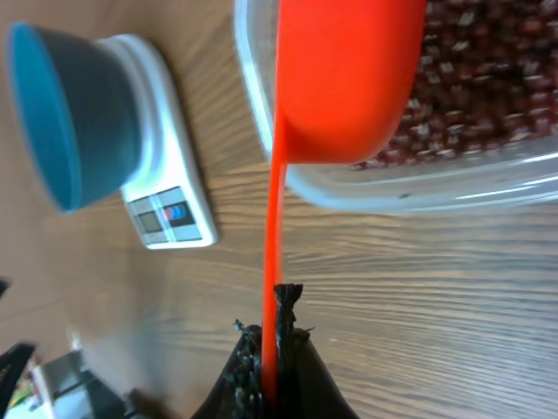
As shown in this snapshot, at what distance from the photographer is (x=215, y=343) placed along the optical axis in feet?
1.41

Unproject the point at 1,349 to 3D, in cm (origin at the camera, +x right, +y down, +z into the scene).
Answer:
(-71.2, 36.0, 97.3)

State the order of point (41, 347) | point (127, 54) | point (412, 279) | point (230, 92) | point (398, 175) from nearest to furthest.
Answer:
point (398, 175) → point (412, 279) → point (230, 92) → point (127, 54) → point (41, 347)

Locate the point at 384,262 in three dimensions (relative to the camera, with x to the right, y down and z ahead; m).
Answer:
(0.065, 0.033, 0.234)

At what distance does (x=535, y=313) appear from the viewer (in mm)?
177

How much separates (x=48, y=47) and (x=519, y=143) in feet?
1.03

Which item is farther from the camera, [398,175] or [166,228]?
[166,228]

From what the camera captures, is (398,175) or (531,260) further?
(531,260)

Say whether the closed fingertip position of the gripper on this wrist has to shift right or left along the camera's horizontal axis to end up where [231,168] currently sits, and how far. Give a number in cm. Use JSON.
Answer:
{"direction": "left", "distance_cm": 4.2}

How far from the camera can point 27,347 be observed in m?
0.37

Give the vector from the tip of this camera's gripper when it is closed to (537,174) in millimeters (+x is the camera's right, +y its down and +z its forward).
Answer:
(71, -44, 9)

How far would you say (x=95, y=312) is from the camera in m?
0.81

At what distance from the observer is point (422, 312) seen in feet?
0.73

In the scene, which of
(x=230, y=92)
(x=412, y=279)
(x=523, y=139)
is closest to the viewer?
(x=523, y=139)

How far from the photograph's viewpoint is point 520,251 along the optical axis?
0.574ft

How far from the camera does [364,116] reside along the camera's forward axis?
94mm

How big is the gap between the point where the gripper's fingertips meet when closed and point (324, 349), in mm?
217

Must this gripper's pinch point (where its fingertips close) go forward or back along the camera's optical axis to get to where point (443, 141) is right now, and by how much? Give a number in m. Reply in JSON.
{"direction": "forward", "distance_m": 0.052}

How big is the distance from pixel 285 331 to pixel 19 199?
3.793 feet

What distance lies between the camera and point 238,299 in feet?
1.22

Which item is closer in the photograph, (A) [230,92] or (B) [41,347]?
(A) [230,92]

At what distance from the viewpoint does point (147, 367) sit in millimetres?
639

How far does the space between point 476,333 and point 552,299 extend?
4.5cm

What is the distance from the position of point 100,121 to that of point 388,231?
236 millimetres

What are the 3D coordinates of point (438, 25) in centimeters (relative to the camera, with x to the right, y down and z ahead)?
(6.5, -7.5, 15.1)

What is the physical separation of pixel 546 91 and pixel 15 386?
0.47 m

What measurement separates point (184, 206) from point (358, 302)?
0.623 ft
